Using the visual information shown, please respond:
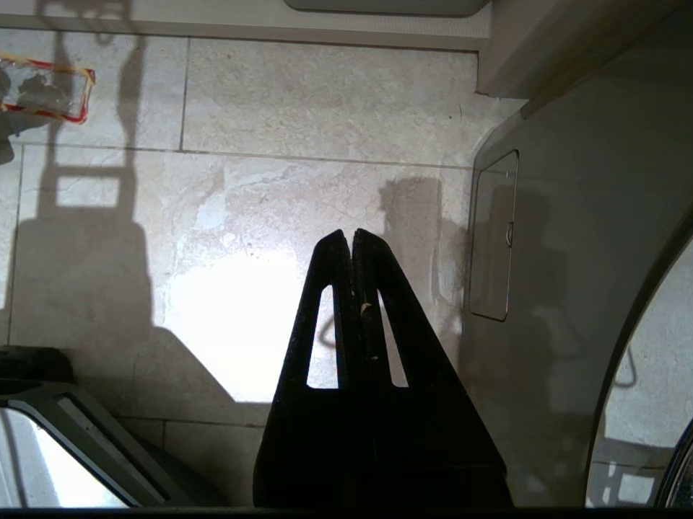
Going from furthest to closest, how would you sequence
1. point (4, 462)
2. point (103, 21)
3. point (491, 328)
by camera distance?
1. point (103, 21)
2. point (491, 328)
3. point (4, 462)

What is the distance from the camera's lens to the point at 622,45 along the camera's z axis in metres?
0.30

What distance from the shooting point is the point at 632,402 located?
0.25 meters

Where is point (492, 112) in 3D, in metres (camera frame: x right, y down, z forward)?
(0.171, -0.175, 0.566)

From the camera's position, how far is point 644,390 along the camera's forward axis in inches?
9.44

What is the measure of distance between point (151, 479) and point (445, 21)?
53.4 cm

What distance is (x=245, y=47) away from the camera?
0.55 metres

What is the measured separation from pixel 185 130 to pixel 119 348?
0.27 metres

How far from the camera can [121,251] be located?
1.773 feet

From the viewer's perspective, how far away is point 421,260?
1.836 feet

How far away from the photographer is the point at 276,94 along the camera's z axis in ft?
1.81

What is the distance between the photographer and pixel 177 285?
21.41 inches

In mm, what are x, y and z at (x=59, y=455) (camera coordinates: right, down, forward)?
(-195, 134, 301)

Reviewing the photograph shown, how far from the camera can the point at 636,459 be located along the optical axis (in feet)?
0.79

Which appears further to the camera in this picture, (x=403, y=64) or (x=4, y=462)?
(x=403, y=64)

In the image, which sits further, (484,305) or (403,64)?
(403,64)

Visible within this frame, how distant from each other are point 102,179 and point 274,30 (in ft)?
0.88

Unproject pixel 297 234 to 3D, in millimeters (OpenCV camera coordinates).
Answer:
(-60, -30, 553)

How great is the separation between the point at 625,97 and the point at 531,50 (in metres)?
0.20

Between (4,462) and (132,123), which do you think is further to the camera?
(132,123)

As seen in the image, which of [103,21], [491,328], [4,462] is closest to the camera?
[4,462]

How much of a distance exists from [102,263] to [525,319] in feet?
1.52

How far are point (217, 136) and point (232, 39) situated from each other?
0.389ft
